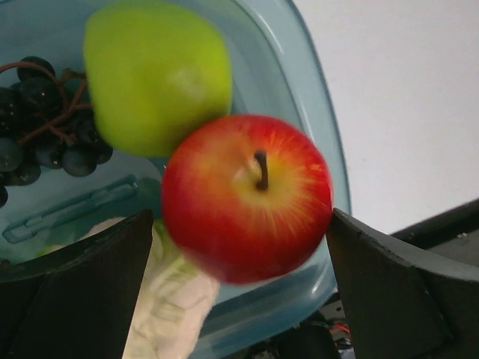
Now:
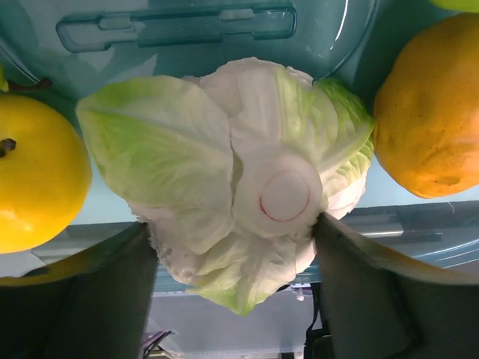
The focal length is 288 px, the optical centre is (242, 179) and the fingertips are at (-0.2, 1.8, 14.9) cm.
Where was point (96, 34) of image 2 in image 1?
[26, 229]
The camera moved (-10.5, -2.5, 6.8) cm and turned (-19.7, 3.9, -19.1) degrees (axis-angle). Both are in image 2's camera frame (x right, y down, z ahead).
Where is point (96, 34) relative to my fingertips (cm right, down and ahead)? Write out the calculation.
Same point in image 1: (26, 229)
Lens distortion: small
Without the rotation = (26, 229) rotated by (19.7, -3.9, 19.1) degrees = (-5, 45)
Shift in x = -5 − 96 = -101 px
Pixels from centre = -5 − 242 = -247 px
Depth = (focal length × move right − pixels from centre × move ahead) ÷ shift = (288 × (-10.5) − (-247) × 6.8) ÷ (-101) = (-3024 − (-1679.6)) ÷ (-101) = -1344.4 ÷ (-101) = 13.3 cm
Right of the camera ≈ -6.9 cm
Down from the camera ≈ -6.8 cm
From the fingertips = (right, down, depth) − fingertips = (-6.9, -6.8, 13.3) − (-0.2, 1.8, 14.9) = (-6.7, -8.6, -1.6) cm
If I closed now, would that point be between the fingertips? no
